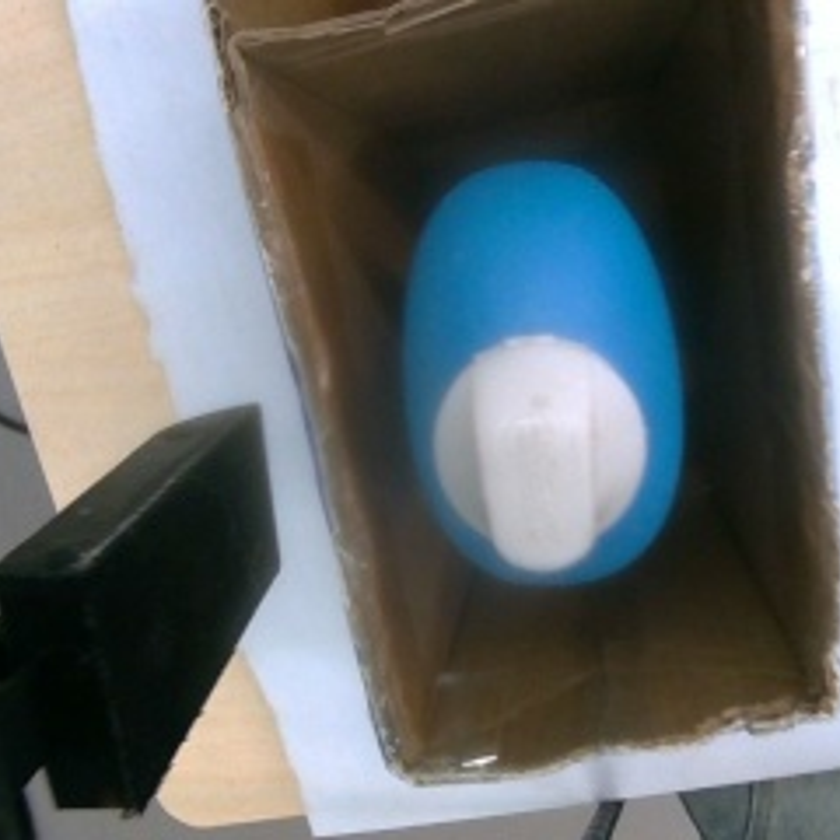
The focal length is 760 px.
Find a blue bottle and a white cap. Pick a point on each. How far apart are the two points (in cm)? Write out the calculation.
Blue bottle: at (540, 337), depth ≈ 12.2 cm
White cap: at (540, 428), depth ≈ 10.8 cm
Gap across the image ≈ 1.4 cm
Depth gap = 12.2 - 10.8 = 1.4 cm
Total distance = √(gap across the image² + depth gap²) = √(1.4² + 1.4²) = 2.0 cm
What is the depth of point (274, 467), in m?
0.33
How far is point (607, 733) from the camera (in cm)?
16.1
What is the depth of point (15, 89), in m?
0.32
